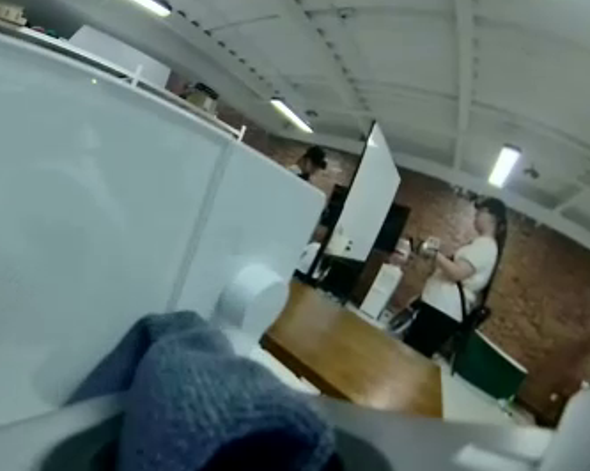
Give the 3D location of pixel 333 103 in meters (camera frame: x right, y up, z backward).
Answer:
(0.717, 2.125, -4.336)

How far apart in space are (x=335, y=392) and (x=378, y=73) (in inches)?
139.96

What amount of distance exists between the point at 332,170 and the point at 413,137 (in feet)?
5.103

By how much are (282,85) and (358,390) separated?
4670 millimetres

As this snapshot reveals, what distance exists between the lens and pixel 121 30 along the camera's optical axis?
2.363 metres

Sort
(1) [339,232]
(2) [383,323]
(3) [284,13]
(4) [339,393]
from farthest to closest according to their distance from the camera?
(2) [383,323] → (3) [284,13] → (1) [339,232] → (4) [339,393]

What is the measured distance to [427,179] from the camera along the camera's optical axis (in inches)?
178.62

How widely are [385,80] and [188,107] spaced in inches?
98.41

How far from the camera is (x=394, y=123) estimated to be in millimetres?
4230

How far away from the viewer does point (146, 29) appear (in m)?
2.597

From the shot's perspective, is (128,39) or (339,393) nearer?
(339,393)

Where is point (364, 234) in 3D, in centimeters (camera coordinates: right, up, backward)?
(56.7, 0.9, -230.1)

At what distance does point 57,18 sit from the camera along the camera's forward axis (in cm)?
196.7

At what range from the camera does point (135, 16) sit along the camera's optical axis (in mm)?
2410

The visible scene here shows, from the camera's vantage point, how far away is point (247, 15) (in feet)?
8.305

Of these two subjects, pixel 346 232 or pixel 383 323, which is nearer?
pixel 346 232

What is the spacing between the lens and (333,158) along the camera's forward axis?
5.315 m

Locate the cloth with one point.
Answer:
(204,431)
